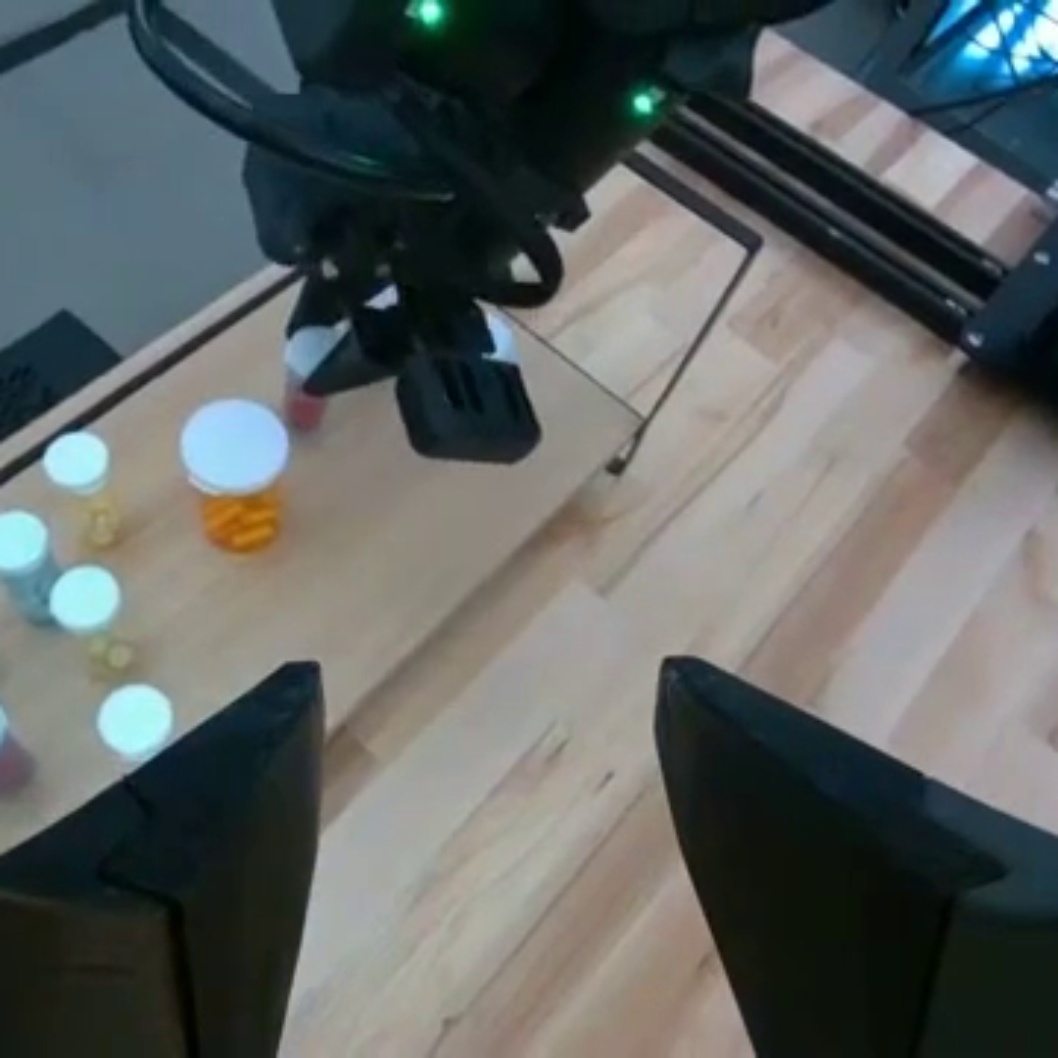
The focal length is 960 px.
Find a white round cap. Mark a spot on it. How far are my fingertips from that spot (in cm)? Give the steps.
Where the fingertips would meet: at (491, 705), depth ≈ 11.0 cm
White round cap: at (233, 442), depth ≈ 40.4 cm
Ahead = object depth - fingertip depth = 40.4 - 11.0 = 29.4 cm
Right of the fingertips ≈ -8.2 cm
Down from the fingertips ≈ -6.0 cm
Total distance = √(ahead² + right² + down²) = √(29.4² + (-8.2)² + (-6.0)²) = 31.1 cm
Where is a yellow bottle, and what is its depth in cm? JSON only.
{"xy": [77, 459], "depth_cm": 39.9}
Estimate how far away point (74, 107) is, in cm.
182.6
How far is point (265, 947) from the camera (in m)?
0.079
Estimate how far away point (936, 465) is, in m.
0.582
